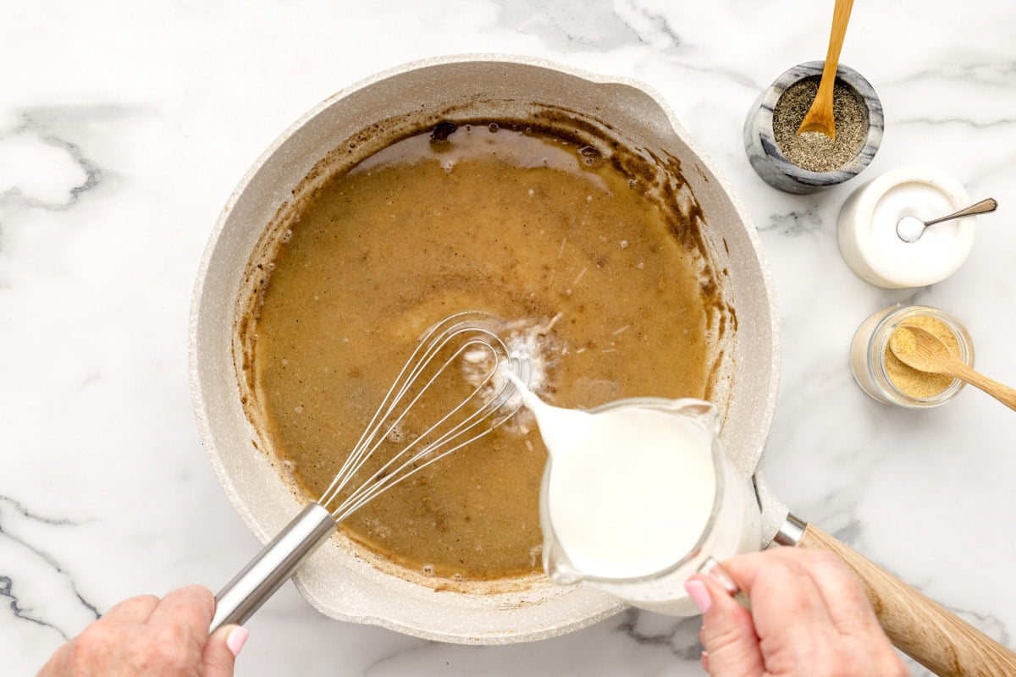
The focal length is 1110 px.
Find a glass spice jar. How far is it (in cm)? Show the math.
Position in the image: (898, 373)
Edges: (850, 361), (972, 352)
Size in pixels = √((972 - 850)² + (361 - 352)²) = 122 px
Actual size ≈ 6.1 cm
Distance from the camera = focal length · actual size / size in pixels = 1110 · 6.1 / 122 = 55.5 cm
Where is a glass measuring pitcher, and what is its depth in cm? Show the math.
Position in the image: (708, 544)
Edges: (555, 583), (731, 463)
Size in pixels = √((731 - 555)² + (583 - 463)²) = 213 px
Actual size ≈ 8.4 cm
Distance from the camera = focal length · actual size / size in pixels = 1110 · 8.4 / 213 = 43.8 cm
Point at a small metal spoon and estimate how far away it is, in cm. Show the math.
Position in the image: (919, 227)
Edges: (896, 233), (997, 203)
Size in pixels = √((997 - 896)² + (233 - 203)²) = 105 px
Actual size ≈ 5.2 cm
Distance from the camera = focal length · actual size / size in pixels = 1110 · 5.2 / 105 = 55.0 cm
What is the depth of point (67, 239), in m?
0.57
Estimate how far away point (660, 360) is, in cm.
56.0
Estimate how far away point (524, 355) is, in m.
0.56
